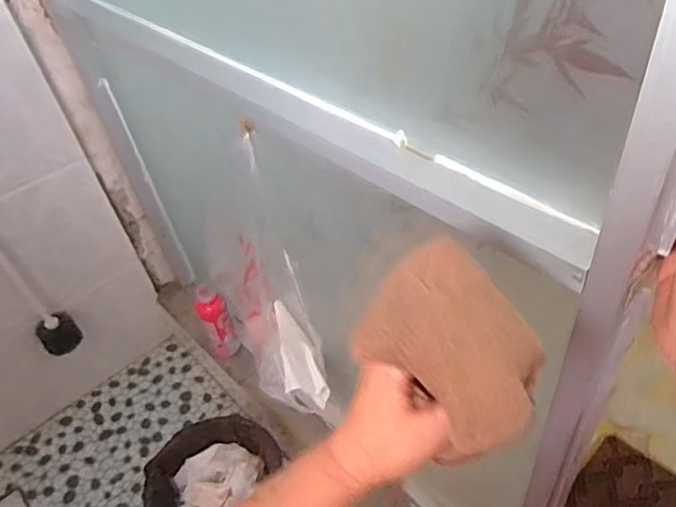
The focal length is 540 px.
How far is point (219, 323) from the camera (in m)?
1.185
